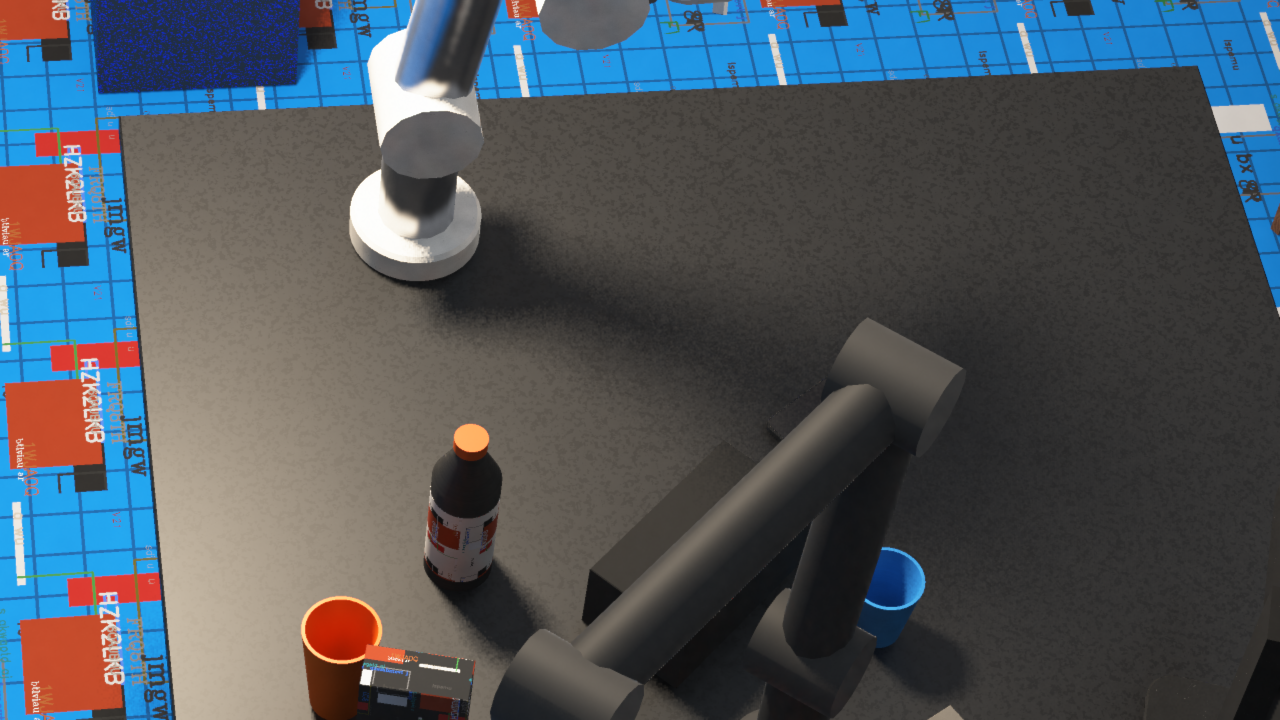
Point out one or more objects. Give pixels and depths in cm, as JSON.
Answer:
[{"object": "bottle", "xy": [463, 513], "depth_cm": 323.1}]

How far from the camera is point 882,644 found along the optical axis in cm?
332.8

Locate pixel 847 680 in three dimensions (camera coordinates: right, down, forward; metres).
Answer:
(0.171, 0.264, 3.060)

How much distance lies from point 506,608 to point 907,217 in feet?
2.045

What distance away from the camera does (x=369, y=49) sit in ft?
15.961

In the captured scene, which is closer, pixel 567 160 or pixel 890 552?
pixel 890 552

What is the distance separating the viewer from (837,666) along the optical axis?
3.044m

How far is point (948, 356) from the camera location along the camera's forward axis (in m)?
3.549

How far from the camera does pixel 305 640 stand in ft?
10.330

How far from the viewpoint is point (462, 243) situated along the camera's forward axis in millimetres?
3529

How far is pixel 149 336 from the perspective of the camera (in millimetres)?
3466

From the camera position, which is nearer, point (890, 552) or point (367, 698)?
point (367, 698)

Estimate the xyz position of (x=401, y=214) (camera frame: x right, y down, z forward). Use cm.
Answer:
(-22.5, -13.7, 350.2)

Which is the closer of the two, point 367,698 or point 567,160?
point 367,698

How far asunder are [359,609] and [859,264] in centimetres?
69.4

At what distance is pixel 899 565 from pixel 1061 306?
0.410 meters

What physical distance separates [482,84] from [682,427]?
1.467m

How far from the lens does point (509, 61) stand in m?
4.877
